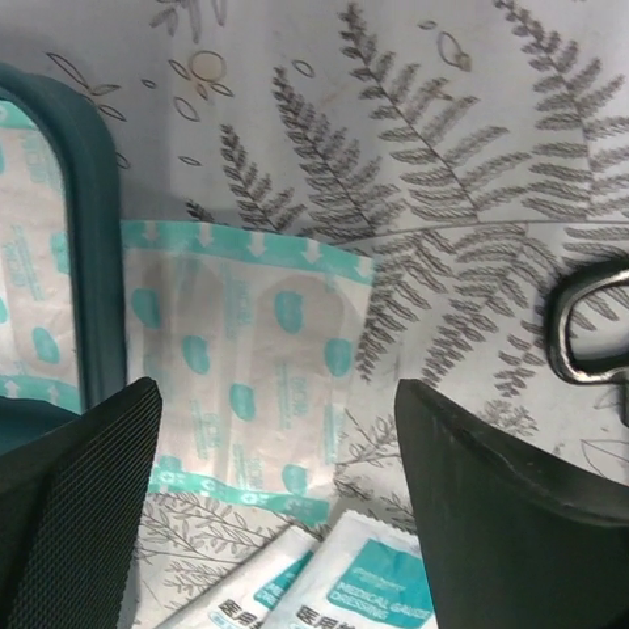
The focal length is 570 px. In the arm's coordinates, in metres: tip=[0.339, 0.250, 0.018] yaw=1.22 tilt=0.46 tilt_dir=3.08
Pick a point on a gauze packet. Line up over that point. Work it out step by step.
Gauze packet: at (288, 553)
Where the gripper would land: (282, 372)
Offset right in the picture ~ 0.002 m
Offset up in the picture ~ -0.072 m
Picture right, in the arm's axes = (cos(yaw), sin(yaw)) = (cos(1.22), sin(1.22)) = (0.344, 0.939)
Picture up, in the arm's axes = (-sin(yaw), cos(yaw)) = (-0.939, 0.344)
Move = offset right * picture right + offset up * picture up = 0.002 * (0.344, 0.939) + (-0.072) * (-0.939, 0.344) = (0.068, -0.023) m
Goal = tip + move = (0.339, 0.250) + (0.068, -0.023) = (0.407, 0.227) m
Distance to move = sqrt(0.068**2 + (-0.023)**2) = 0.072 m
Lined up already (within 0.02 m)? 0.072 >= 0.02, so no
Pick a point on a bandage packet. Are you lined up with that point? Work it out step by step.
Bandage packet: at (245, 311)
Where the gripper would land: (282, 372)
Offset right in the picture ~ -0.010 m
Offset up in the picture ~ 0.018 m
Picture right, in the arm's axes = (cos(yaw), sin(yaw)) = (cos(1.22), sin(1.22)) = (0.344, 0.939)
Picture up, in the arm's axes = (-sin(yaw), cos(yaw)) = (-0.939, 0.344)
Move = offset right * picture right + offset up * picture up = -0.010 * (0.344, 0.939) + 0.018 * (-0.939, 0.344) = (-0.020, -0.003) m
Goal = tip + move = (0.339, 0.250) + (-0.020, -0.003) = (0.319, 0.247) m
Distance to move = sqrt((-0.020)**2 + (-0.003)**2) = 0.02022 m
Lined up (within 0.02 m)? 0.02022 >= 0.02, so no
